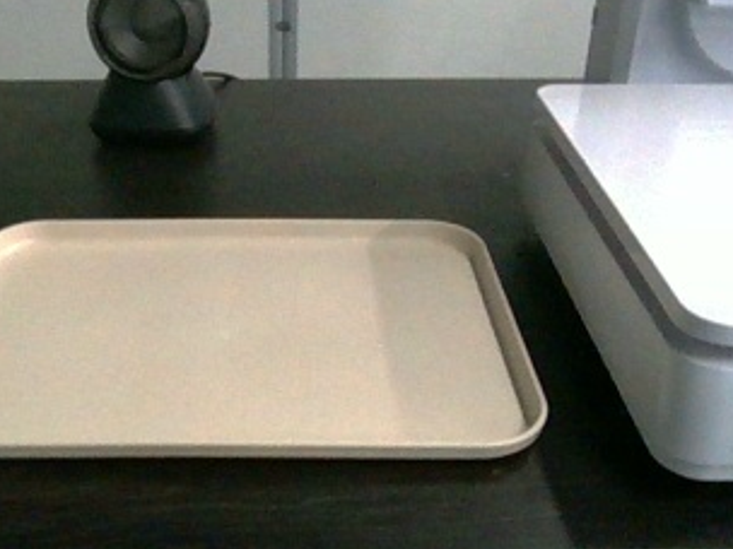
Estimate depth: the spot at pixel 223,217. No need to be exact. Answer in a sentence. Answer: Looking through the camera, the spot at pixel 223,217 is about 632 millimeters away.
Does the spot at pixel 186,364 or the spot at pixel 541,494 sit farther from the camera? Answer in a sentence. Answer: Of the spot at pixel 186,364 and the spot at pixel 541,494, the one sitting further away is the spot at pixel 186,364.
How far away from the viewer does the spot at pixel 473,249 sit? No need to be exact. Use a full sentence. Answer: The distance from the camera to the spot at pixel 473,249 comes out to 584 millimeters.
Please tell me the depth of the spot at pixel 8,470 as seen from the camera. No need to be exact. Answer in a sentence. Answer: The camera sees the spot at pixel 8,470 at a depth of 410 millimeters.
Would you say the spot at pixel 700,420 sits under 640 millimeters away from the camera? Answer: yes
